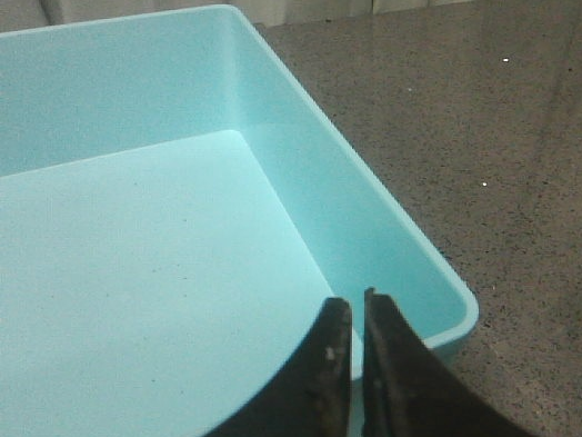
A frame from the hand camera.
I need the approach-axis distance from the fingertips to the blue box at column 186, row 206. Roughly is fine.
25 centimeters.
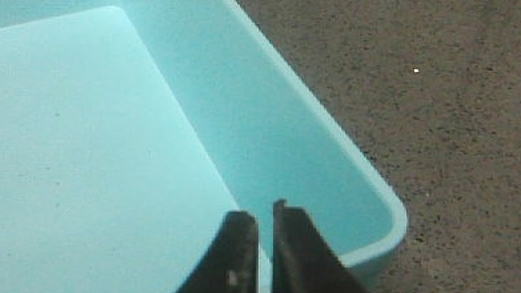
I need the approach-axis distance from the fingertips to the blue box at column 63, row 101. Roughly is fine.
25 centimeters.
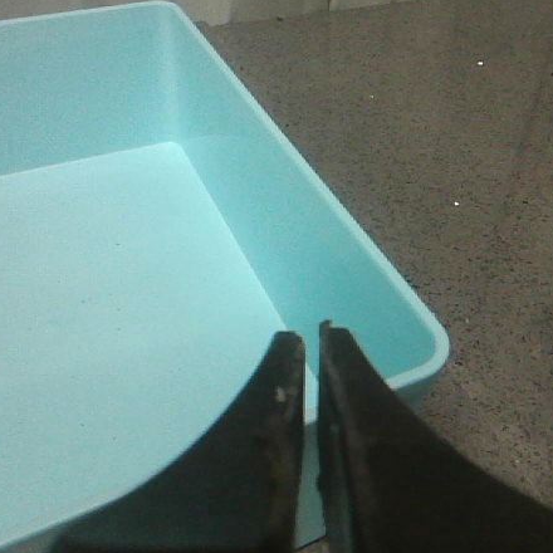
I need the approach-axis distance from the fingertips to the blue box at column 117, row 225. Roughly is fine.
26 centimeters.
